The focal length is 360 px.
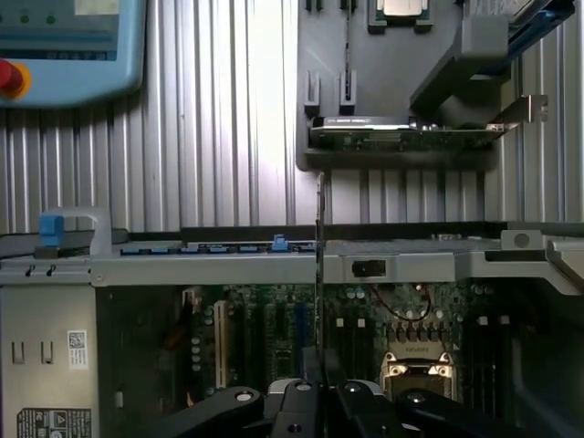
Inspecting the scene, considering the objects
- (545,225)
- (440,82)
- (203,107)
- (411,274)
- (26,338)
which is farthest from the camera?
(203,107)

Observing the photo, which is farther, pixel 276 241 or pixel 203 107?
pixel 203 107

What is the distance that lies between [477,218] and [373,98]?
6.58 inches

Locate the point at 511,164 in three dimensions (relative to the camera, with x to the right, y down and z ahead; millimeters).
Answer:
(231, -61, 373)

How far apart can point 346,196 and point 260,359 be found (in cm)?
19.3

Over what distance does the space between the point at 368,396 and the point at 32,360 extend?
0.785ft

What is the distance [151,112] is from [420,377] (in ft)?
1.313

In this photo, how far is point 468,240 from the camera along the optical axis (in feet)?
1.036

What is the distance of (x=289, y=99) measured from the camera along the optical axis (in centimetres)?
38.7

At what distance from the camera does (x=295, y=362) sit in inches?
14.59

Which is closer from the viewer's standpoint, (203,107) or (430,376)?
(430,376)

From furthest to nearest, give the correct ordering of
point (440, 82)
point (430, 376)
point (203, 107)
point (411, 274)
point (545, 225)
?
point (203, 107), point (430, 376), point (440, 82), point (545, 225), point (411, 274)

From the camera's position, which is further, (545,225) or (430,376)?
(430,376)

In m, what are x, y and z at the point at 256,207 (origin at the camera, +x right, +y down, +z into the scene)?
(-0.037, -0.017, 0.390)

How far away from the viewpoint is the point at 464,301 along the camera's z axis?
358mm

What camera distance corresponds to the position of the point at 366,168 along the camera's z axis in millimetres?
381

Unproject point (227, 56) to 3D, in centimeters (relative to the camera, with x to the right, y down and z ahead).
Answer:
(-6.9, -18.3, 39.0)

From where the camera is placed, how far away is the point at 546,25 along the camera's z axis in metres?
0.249

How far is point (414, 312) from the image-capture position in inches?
14.23

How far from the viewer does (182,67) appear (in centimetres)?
39.3

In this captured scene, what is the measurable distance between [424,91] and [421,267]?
0.188m

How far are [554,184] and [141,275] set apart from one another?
0.402 m

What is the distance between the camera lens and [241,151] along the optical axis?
0.391 meters
